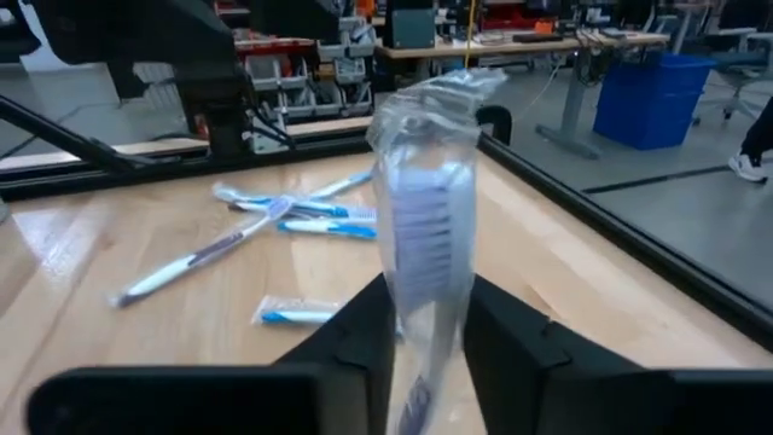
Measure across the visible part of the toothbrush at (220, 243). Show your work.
Physical size ~ 19.3 cm
Edge pixels: (116, 307), (294, 199)
Size in the image = sqrt((294 - 116)**2 + (307 - 199)**2) = 208 px
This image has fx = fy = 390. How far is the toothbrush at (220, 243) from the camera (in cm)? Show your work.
Depth = focal length * physical size / size in the image = 390 * 19.3 / 208 = 36.2 cm
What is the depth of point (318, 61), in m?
2.052
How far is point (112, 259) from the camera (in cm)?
37.4
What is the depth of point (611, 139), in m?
2.950
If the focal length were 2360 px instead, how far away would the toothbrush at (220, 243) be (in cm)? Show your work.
Depth = focal length * physical size / size in the image = 2360 * 19.3 / 208 = 219.0 cm
